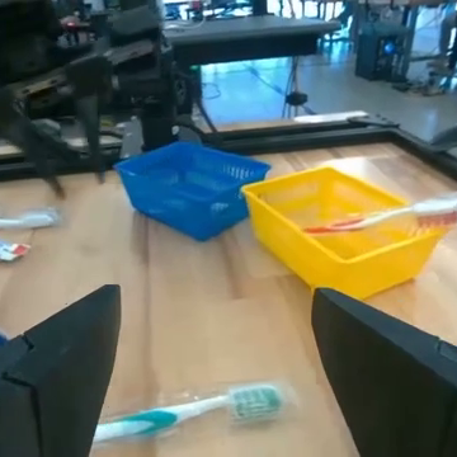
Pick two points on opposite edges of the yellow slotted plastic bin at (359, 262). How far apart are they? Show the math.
Real size ≈ 16.6 cm
Edges: (243, 190), (418, 271)
Size in the image = √((418 − 243)² + (271 − 190)²) = 193 px
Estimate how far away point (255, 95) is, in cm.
353.1
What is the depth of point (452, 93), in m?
3.80
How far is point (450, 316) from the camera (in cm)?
31.7
